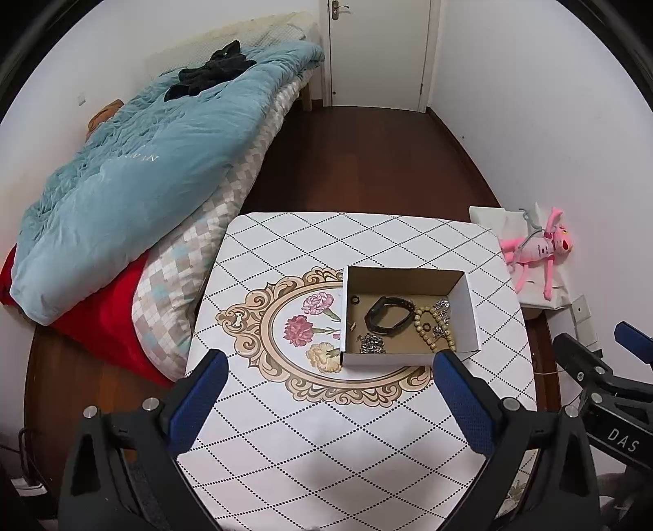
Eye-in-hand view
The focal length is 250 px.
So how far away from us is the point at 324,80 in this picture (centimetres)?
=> Around 161.0 cm.
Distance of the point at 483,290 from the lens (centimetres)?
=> Roughly 37.9 cm.
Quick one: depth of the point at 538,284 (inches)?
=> Around 25.4 in.
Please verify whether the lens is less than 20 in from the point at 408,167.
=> No
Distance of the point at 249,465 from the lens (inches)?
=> The camera is 9.8 in from the point at 249,465.
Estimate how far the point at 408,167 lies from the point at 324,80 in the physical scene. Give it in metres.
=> Somewhere around 1.159 m.
